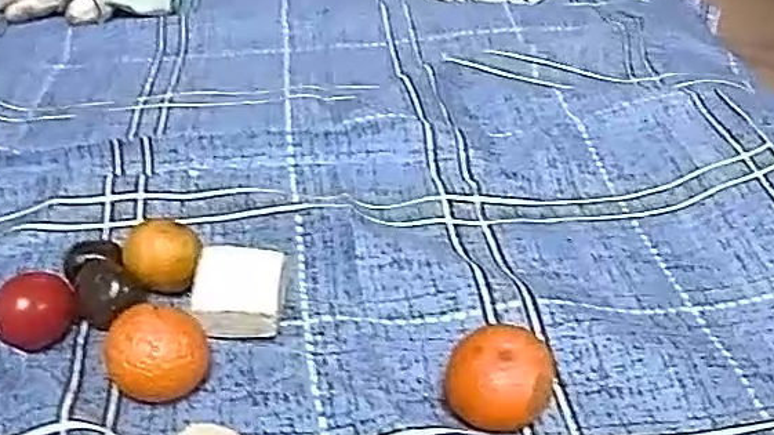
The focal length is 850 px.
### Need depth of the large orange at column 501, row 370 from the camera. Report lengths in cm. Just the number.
25.6

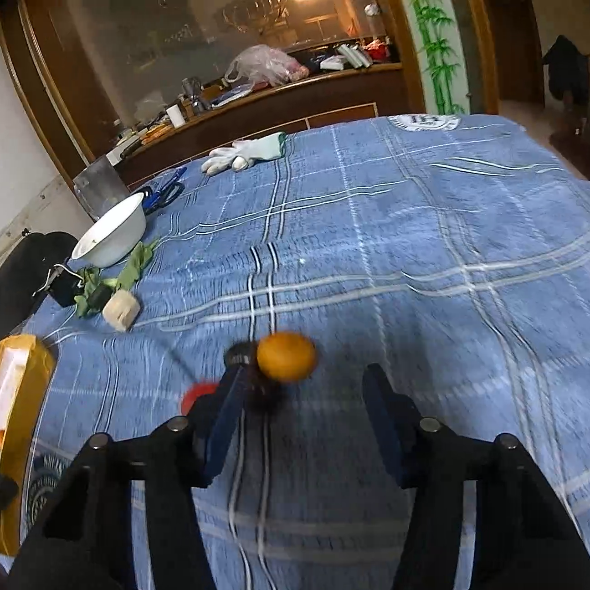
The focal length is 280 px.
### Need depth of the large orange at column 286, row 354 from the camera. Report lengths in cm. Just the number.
14.2

